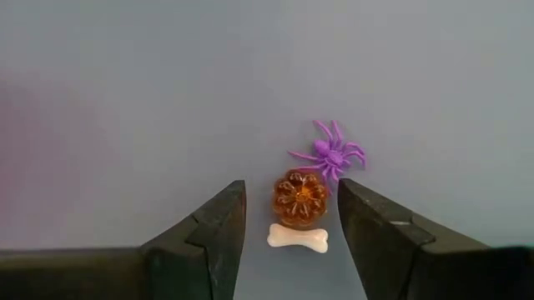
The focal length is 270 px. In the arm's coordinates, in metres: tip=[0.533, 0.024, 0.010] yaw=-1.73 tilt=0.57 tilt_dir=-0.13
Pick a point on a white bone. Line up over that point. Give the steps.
White bone: at (284, 237)
Going straight down, the gripper lands at: (292, 194)
Error right in the image ~ -0.002 m
Error up in the image ~ -0.018 m
Image right, in the arm's axes = (cos(yaw), sin(yaw)) = (cos(-1.73), sin(-1.73)) = (-0.159, -0.987)
Image up, in the arm's axes = (-sin(yaw), cos(yaw)) = (0.987, -0.159)
Move = error right * image right + error up * image up = -0.002 * (-0.159, -0.987) + (-0.018) * (0.987, -0.159) = (-0.017, 0.005) m
Target = tip + move = (0.533, 0.024) + (-0.017, 0.005) = (0.516, 0.029) m
Length of the move = sqrt((-0.017)**2 + 0.005**2) = 0.018 m
Already lined up (within 0.02 m)? 0.018 < 0.02, so yes
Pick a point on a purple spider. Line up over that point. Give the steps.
Purple spider: at (332, 151)
Going straight down, the gripper lands at: (292, 194)
Error right in the image ~ 0.018 m
Error up in the image ~ 0.019 m
Image right, in the arm's axes = (cos(yaw), sin(yaw)) = (cos(-1.73), sin(-1.73)) = (-0.159, -0.987)
Image up, in the arm's axes = (-sin(yaw), cos(yaw)) = (0.987, -0.159)
Move = error right * image right + error up * image up = 0.018 * (-0.159, -0.987) + 0.019 * (0.987, -0.159) = (0.016, -0.021) m
Target = tip + move = (0.533, 0.024) + (0.016, -0.021) = (0.549, 0.003) m
Length of the move = sqrt(0.016**2 + (-0.021)**2) = 0.026 m
Already lined up (within 0.02 m)? 0.026 >= 0.02, so no
